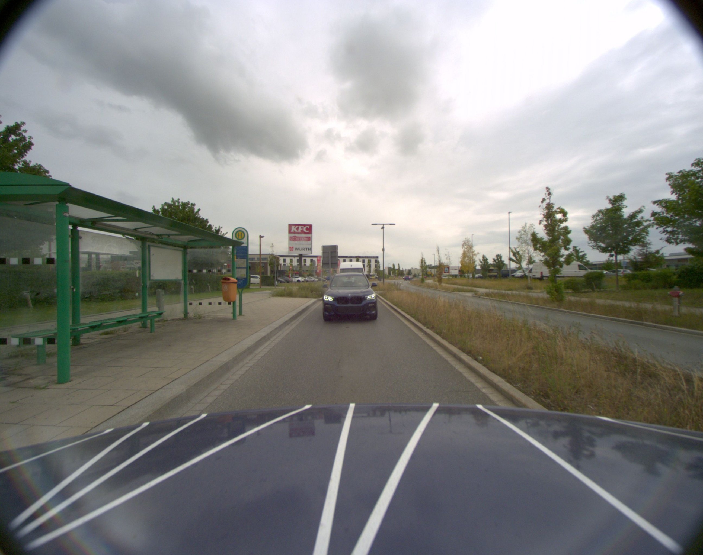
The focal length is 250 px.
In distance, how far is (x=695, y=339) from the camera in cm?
655

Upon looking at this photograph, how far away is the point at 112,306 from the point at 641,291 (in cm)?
2877

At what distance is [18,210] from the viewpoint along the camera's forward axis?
294 centimetres

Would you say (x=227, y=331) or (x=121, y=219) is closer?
(x=121, y=219)

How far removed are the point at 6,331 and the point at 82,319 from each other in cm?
150

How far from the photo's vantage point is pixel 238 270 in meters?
70.6

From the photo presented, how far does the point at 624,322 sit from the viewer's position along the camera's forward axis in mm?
8546

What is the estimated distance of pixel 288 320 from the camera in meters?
8.43

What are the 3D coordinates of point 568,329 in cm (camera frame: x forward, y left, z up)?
(747, -652, -149)

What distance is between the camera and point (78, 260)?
15.4 ft

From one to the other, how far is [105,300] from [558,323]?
18.7m

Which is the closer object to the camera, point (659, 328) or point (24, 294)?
point (659, 328)

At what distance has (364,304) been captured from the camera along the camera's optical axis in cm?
805

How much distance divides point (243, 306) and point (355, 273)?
9093 mm

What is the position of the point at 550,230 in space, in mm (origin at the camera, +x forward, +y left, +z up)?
(12748, -10230, 2564)

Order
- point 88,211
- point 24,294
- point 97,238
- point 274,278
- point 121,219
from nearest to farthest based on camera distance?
point 88,211, point 121,219, point 97,238, point 24,294, point 274,278

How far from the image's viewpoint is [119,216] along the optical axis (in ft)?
11.8

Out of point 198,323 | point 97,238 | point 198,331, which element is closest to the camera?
point 97,238

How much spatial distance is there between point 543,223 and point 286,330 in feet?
45.2

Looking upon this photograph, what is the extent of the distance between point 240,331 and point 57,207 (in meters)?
4.44

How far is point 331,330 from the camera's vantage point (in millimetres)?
7661

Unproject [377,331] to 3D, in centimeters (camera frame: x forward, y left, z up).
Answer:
(726, -73, -151)

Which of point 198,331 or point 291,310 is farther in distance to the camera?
point 291,310
